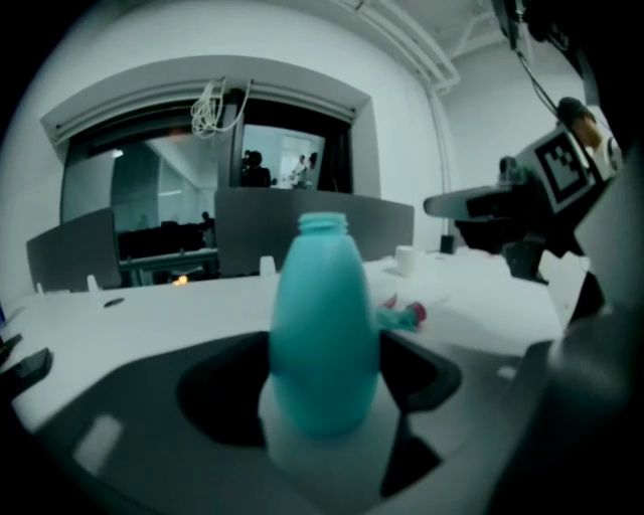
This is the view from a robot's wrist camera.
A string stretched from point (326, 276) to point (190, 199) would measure 108.1 centimetres.
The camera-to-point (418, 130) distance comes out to 93.5 centimetres.
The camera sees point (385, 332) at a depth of 7.8 centimetres.
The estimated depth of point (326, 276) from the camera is 6.8 centimetres.
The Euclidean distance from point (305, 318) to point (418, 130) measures 162.9 centimetres.
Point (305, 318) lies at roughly 6.5 centimetres from the camera.
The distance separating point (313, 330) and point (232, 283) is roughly 38.3 centimetres.
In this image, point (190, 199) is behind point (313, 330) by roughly 64.2 centimetres.
